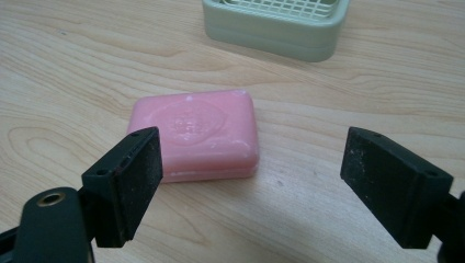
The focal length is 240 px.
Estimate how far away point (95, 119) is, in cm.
18.1
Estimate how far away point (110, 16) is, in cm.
26.2
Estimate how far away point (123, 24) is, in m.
0.25
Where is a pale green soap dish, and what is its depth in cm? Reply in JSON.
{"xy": [287, 27], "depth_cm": 18.5}
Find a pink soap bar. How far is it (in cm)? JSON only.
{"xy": [204, 121], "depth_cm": 13.8}
